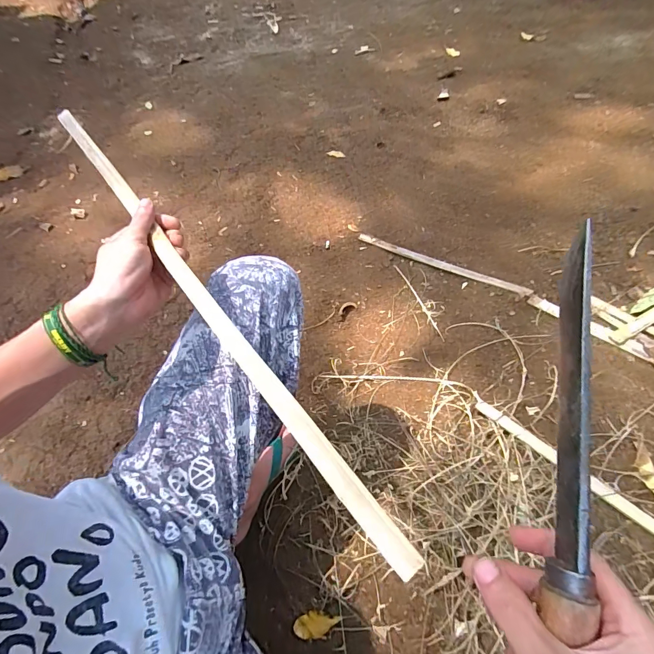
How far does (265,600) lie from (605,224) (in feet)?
3.894

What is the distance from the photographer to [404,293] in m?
0.964

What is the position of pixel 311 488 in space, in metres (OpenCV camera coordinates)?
(-0.029, 0.301, 0.705)

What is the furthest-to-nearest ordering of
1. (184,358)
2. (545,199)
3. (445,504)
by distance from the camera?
(545,199)
(445,504)
(184,358)

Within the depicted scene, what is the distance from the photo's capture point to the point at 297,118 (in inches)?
60.24

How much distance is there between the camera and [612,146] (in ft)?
4.130

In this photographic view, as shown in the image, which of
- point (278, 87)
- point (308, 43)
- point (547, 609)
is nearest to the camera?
point (547, 609)

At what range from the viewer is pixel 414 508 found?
2.223 ft

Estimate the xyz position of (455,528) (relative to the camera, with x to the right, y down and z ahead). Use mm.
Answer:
(218, 342, 640)

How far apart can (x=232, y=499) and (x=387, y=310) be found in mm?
596

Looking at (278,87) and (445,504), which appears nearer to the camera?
(445,504)

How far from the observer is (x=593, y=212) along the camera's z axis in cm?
103.7

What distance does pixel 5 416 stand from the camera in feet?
1.216

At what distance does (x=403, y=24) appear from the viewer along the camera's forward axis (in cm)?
211.6

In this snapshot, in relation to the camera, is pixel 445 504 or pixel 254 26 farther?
pixel 254 26

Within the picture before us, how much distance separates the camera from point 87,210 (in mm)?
1345

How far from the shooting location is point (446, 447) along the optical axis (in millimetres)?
731

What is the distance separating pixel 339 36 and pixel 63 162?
152.0cm

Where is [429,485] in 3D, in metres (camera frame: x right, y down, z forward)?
(0.187, 0.291, 0.693)

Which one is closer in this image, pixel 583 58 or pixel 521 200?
pixel 521 200

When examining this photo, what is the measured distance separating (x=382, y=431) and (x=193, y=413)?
0.436 meters

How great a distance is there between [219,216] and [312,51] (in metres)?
1.337

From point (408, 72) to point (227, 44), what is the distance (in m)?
1.125
